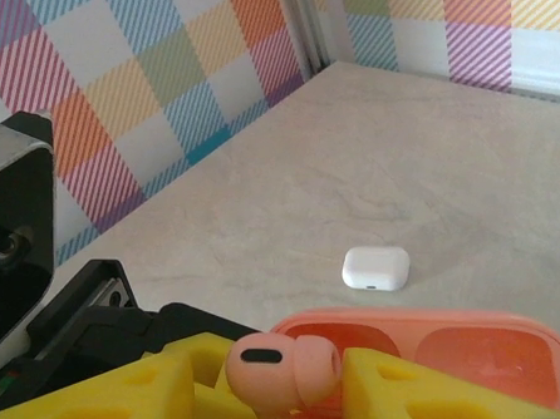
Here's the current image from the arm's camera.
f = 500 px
> Along the line the hand is pointing, how far ahead of the fingertips does the closed white case near x=377, y=267 lie?
30.0 centimetres
> Where does the open reddish-orange charging case near x=468, y=354 sit relative to the end effector, in its frame, along all three axes?
right: 4.0 centimetres / up: 0.1 centimetres / forward: 0.4 centimetres
> How far do I shift left or right to line up with the closed white case near x=377, y=267?
right: 10.4 centimetres
